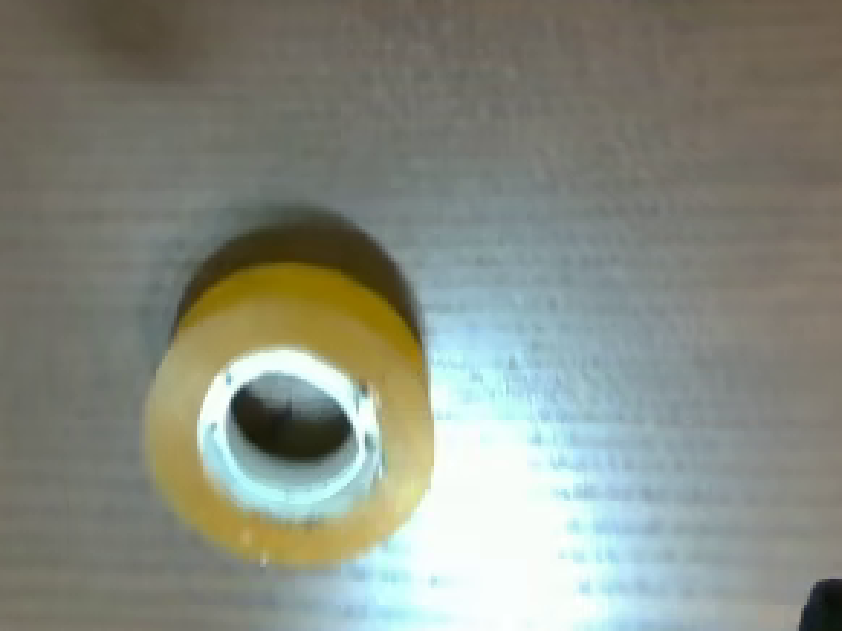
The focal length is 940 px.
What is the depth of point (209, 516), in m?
0.179
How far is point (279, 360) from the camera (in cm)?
16.8
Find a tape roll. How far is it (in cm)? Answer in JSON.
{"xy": [293, 322], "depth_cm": 16.6}
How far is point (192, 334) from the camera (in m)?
0.167
